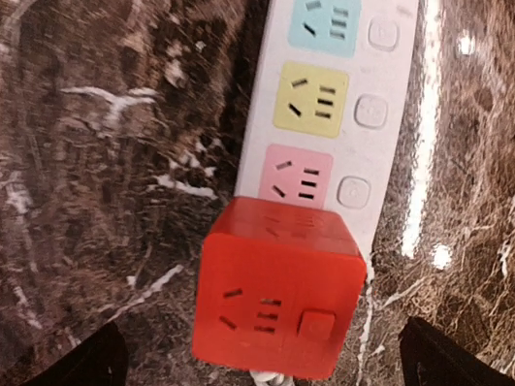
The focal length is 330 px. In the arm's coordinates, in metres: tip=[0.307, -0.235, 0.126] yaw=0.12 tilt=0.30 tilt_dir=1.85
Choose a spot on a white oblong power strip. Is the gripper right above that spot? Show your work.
White oblong power strip: pixel (334, 70)
Going straight down, the gripper lands at: (268, 308)
Offset right in the picture: about 0.032 m
Offset up in the picture: about 0.094 m
Picture right, in the arm's axes = (cos(yaw), sin(yaw)) = (cos(0.12), sin(0.12)) = (0.993, 0.120)
Picture up, in the arm's axes = (-sin(yaw), cos(yaw)) = (-0.120, 0.993)
Move = offset right * picture right + offset up * picture up = 0.032 * (0.993, 0.120) + 0.094 * (-0.120, 0.993) = (0.020, 0.097) m
New position = tip + move = (0.307, -0.235) + (0.020, 0.097) = (0.327, -0.138) m
Length of the move = sqrt(0.020^2 + 0.097^2) = 0.099 m
Lined up (within 0.02 m)? 0.099 >= 0.02, so no
